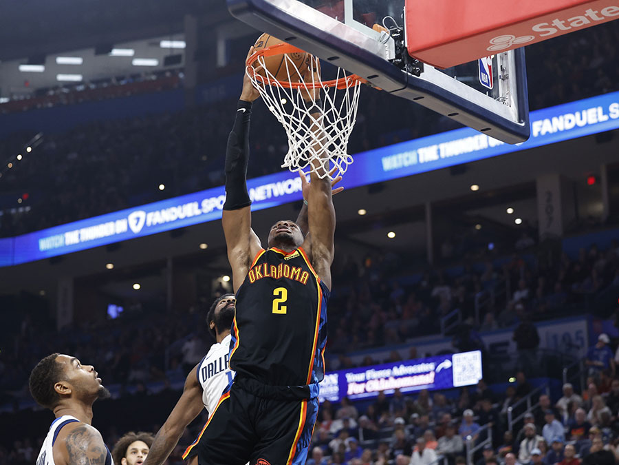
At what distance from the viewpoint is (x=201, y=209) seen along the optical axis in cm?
2079

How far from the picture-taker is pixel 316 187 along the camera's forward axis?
182 inches

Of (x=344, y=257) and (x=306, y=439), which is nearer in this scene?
(x=306, y=439)

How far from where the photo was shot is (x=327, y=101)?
210 inches

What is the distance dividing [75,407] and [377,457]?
9539 mm

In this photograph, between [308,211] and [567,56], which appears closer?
[308,211]

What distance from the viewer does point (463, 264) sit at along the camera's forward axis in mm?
19524

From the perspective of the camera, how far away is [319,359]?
436 cm

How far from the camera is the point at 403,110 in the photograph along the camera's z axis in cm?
2013

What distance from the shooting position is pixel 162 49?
29580mm

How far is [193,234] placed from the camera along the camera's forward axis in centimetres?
2325

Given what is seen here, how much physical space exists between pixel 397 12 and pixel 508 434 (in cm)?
886

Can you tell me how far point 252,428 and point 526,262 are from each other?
49.2 ft

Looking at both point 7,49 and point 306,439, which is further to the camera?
point 7,49

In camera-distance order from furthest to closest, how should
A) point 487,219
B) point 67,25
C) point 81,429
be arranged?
point 67,25 → point 487,219 → point 81,429

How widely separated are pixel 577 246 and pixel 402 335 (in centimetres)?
389

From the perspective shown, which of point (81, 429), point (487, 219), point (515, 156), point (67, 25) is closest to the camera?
point (81, 429)

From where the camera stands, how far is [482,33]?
4.31m

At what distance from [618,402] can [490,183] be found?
29.4 feet

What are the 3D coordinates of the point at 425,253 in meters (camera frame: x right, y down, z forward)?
(3.03, 0.54, 24.57)

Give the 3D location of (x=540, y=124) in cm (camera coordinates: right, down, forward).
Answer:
(420, -197, 1716)

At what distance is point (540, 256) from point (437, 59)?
14289mm

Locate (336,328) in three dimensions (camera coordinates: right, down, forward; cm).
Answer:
(56, 197, 1927)
